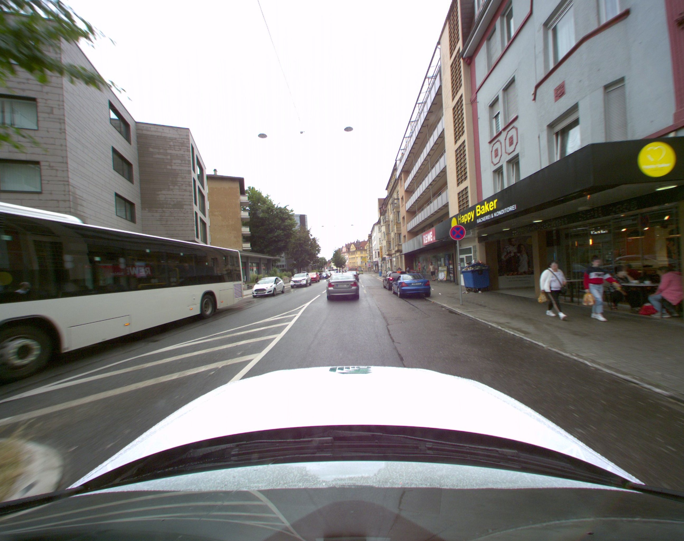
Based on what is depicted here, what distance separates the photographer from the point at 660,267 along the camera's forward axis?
6172 millimetres

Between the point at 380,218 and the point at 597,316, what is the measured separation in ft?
188

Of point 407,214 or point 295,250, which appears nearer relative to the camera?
point 407,214

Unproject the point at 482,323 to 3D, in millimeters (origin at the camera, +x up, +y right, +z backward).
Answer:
(-1493, 3737, -7043)

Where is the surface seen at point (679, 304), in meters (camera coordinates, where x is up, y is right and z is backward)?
(-0.76, 7.22, -5.55)

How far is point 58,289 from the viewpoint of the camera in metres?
5.64

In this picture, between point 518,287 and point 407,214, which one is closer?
point 518,287

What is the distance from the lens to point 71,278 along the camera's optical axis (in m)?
5.32

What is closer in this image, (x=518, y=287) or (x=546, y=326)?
(x=546, y=326)

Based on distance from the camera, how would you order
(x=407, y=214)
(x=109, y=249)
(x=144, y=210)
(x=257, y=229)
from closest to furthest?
1. (x=109, y=249)
2. (x=144, y=210)
3. (x=407, y=214)
4. (x=257, y=229)

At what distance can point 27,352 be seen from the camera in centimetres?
455

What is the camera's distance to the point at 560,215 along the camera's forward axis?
854 centimetres

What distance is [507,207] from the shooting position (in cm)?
757

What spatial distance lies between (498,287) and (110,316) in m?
15.7

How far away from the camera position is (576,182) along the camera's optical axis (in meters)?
5.24

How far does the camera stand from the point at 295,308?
35.6 feet

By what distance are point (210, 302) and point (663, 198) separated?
14.1m

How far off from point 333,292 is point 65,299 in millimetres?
9078

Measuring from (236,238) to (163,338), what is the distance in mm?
39003

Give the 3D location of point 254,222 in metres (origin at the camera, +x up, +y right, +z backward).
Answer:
(9.77, -19.69, -54.43)

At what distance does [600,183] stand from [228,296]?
42.0 ft

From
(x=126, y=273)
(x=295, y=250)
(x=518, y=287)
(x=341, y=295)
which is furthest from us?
(x=295, y=250)

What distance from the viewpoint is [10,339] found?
170 inches
